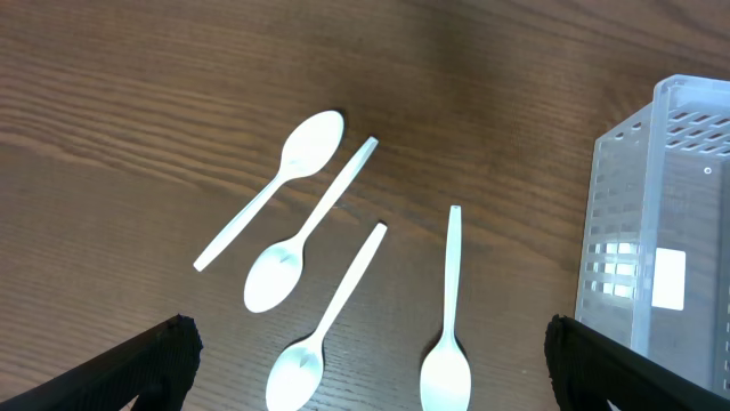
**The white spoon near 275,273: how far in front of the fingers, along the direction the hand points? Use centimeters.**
Approx. 17.0 centimeters.

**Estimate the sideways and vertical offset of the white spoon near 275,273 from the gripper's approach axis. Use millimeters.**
Go 73 millimeters left and 105 millimeters down.

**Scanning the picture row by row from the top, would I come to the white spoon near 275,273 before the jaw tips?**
Yes.

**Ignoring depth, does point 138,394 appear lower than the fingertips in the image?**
Yes.

